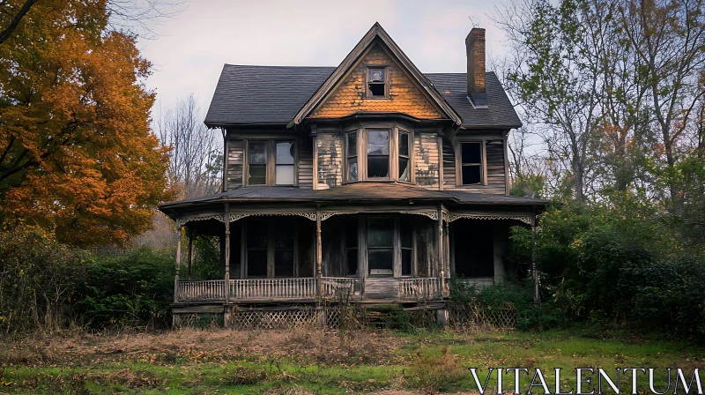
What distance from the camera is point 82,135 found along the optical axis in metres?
24.7

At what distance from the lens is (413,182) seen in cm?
2241

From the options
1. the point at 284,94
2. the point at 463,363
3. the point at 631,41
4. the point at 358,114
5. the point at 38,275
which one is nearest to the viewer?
the point at 463,363

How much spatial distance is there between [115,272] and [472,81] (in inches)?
594

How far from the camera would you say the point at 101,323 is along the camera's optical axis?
65.8 ft

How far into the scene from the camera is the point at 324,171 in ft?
74.0

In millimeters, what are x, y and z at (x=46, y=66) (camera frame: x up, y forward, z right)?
(4720, 24219, -11045)

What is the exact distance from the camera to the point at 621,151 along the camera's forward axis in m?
34.4

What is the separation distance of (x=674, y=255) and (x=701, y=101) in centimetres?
1820

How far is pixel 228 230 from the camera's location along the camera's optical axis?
20.1 meters

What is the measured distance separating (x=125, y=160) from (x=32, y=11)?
22.6 ft

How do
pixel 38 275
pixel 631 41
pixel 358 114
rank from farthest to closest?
pixel 631 41 > pixel 358 114 > pixel 38 275

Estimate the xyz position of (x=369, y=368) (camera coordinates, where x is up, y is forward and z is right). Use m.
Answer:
(-3.18, 12.54, 0.32)

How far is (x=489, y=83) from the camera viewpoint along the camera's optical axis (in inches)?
1085

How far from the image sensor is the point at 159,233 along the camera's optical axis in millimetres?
64312

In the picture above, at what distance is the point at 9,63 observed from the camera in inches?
950

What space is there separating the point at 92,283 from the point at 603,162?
26104 millimetres

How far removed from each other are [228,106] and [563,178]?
2441cm

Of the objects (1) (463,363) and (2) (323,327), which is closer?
(1) (463,363)

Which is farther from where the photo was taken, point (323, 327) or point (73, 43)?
point (73, 43)

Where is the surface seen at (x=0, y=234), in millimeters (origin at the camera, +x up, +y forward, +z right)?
(-1046, 18750, -9831)

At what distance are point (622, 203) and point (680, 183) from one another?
17.0 ft

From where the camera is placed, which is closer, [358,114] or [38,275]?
[38,275]
